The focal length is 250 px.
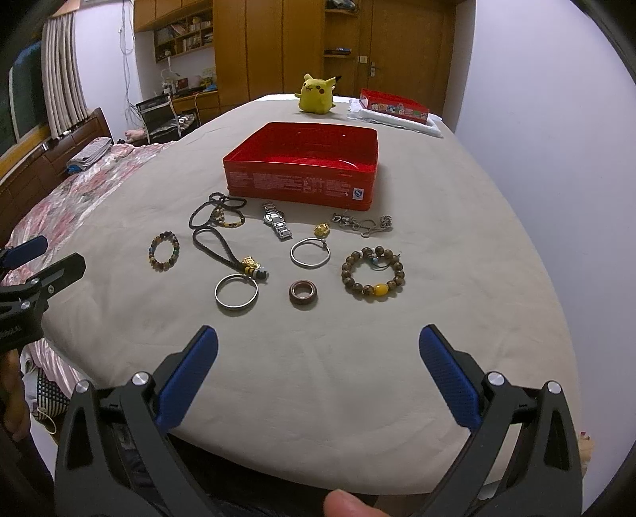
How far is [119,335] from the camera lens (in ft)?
0.682

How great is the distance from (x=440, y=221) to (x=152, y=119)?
2.840 metres

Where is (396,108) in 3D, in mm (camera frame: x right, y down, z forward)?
(284, -563, 745)

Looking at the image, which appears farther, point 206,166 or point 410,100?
point 410,100

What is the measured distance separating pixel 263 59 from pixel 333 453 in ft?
8.551

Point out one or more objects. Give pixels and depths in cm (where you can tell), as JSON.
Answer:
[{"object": "silver chain", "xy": [364, 224]}, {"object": "gold charm", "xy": [227, 250], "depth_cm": 30.3}, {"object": "steel watch", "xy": [277, 226], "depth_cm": 32.7}, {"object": "brown ring", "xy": [303, 293]}, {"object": "open red tin box", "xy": [302, 187], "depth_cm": 36.0}, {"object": "wooden bead bracelet", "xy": [373, 272]}]

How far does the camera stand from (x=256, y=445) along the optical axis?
155 mm

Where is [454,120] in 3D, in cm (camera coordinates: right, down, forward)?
(135.2, -140.2, 186.0)

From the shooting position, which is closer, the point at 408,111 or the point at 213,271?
the point at 213,271

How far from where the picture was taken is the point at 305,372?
0.662 ft

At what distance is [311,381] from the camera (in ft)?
0.643

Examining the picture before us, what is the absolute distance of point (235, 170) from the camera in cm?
35.9

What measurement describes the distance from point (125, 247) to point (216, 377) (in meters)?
0.279

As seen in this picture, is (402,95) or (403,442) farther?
(402,95)

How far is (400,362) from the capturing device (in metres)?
0.209

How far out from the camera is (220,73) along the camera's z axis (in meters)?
1.786

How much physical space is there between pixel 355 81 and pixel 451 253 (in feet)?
8.126

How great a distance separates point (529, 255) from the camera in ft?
1.052
